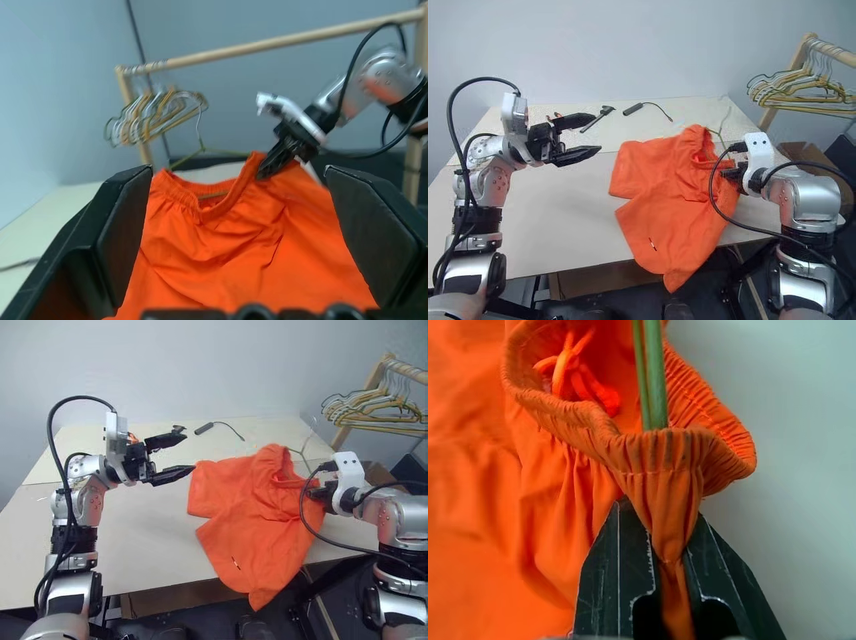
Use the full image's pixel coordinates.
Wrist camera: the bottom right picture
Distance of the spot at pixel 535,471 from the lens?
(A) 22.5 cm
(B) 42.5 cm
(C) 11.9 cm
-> (C) 11.9 cm
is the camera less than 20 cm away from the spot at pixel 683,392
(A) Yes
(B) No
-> (A) Yes
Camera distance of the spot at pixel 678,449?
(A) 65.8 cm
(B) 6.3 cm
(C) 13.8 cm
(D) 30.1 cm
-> (B) 6.3 cm
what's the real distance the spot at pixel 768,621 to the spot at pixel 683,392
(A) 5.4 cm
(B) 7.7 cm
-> (B) 7.7 cm
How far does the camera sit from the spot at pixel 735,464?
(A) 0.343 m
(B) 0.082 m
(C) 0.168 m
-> (B) 0.082 m
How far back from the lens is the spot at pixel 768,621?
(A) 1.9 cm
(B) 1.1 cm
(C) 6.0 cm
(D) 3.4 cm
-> (C) 6.0 cm
